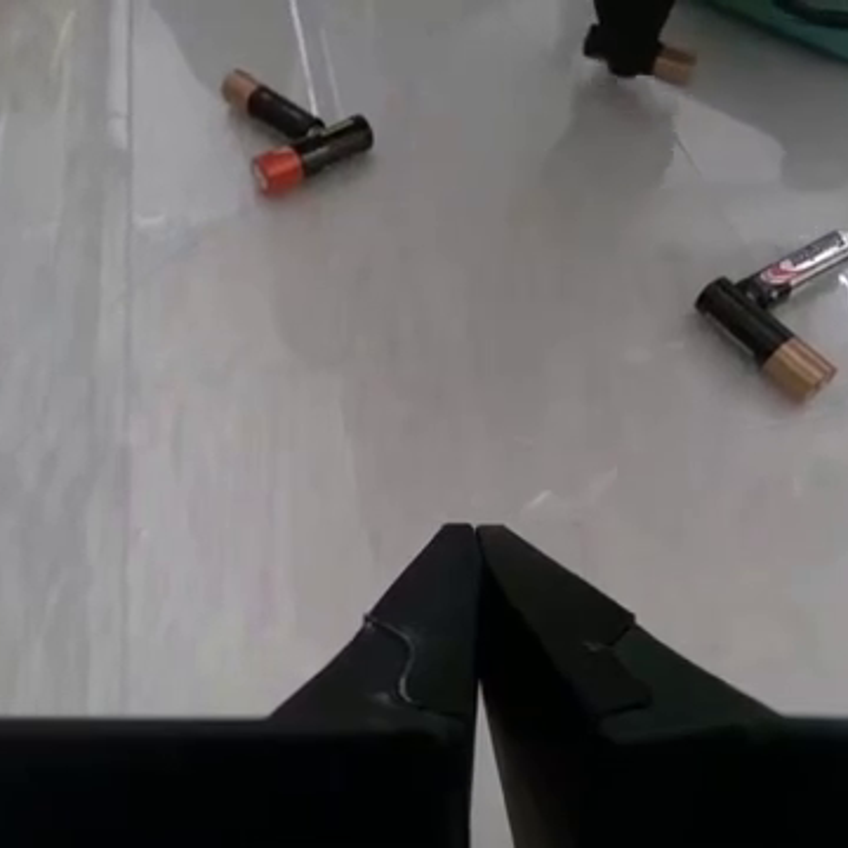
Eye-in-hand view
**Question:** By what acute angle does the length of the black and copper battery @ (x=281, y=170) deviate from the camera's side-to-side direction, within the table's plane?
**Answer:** 38°.

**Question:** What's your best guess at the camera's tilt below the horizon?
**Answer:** 56°.

